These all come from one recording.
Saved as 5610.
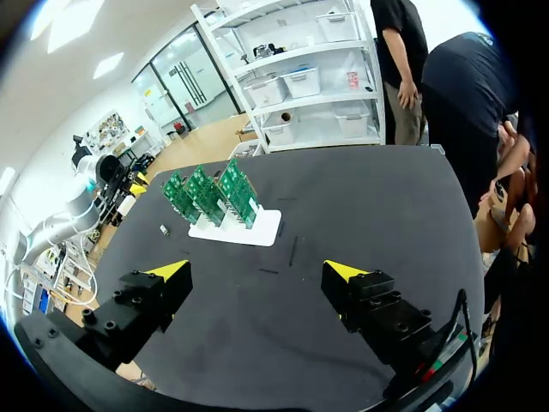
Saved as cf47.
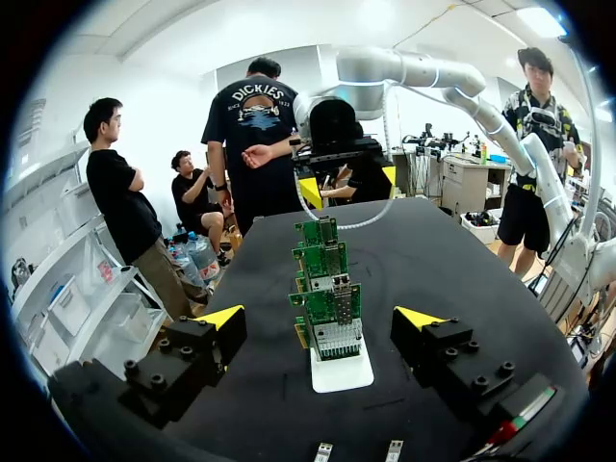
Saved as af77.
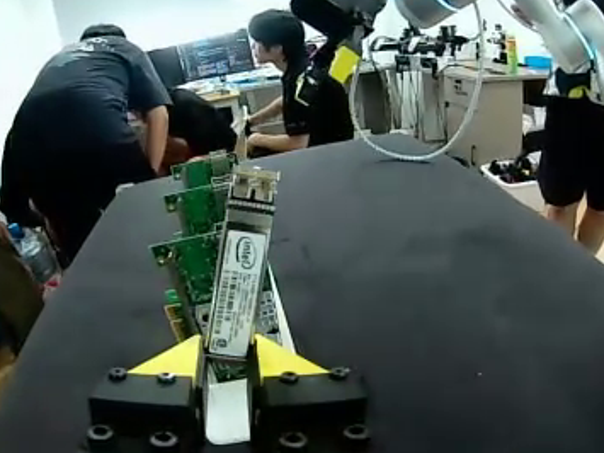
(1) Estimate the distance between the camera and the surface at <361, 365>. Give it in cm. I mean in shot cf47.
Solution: 23.1 centimeters
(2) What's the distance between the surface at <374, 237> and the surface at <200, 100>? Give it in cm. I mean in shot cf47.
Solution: 361.9 centimeters
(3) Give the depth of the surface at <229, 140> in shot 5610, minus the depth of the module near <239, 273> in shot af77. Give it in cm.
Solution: 245.3 centimeters
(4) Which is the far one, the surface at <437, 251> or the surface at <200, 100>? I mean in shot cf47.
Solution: the surface at <200, 100>
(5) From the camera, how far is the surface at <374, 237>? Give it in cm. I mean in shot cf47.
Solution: 52.7 centimeters
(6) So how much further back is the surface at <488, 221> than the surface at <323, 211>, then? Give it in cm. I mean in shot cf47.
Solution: 70.4 centimeters
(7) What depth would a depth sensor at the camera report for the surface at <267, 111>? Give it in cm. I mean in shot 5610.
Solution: 141.4 centimeters
